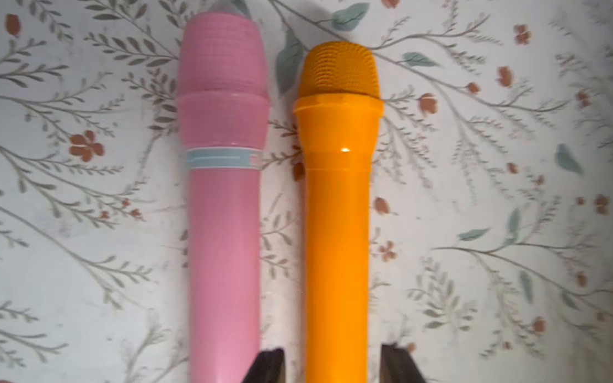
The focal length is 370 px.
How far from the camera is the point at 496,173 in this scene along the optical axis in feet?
0.850

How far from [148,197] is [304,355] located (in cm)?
11.6

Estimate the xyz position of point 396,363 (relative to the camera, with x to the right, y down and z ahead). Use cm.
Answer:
(2.1, 3.7, 8.9)

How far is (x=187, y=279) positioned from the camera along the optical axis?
19.9cm

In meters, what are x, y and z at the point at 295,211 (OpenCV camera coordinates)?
(-0.006, 0.010, 0.217)

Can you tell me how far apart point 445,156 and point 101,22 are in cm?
21.8

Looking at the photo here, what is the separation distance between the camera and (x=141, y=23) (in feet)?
0.651

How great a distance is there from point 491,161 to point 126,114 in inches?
9.25

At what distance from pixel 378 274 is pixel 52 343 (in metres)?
0.168

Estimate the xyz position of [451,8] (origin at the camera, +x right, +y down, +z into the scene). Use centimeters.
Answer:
(10.7, -12.6, 25.7)

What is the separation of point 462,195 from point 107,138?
0.217m

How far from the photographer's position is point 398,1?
0.245 meters

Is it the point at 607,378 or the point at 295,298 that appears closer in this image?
the point at 295,298

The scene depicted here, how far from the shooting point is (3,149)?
179 mm

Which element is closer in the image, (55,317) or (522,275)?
(55,317)

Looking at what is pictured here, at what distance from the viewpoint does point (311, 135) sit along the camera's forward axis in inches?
7.38

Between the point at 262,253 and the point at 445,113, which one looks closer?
the point at 262,253

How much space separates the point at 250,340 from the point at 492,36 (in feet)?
0.841

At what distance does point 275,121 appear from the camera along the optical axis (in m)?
0.216

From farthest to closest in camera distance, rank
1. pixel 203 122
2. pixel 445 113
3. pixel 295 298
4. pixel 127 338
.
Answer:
1. pixel 445 113
2. pixel 295 298
3. pixel 127 338
4. pixel 203 122

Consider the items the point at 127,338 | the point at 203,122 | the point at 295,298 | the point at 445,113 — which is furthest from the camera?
the point at 445,113

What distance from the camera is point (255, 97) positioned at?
0.172 m

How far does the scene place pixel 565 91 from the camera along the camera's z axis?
0.283 m
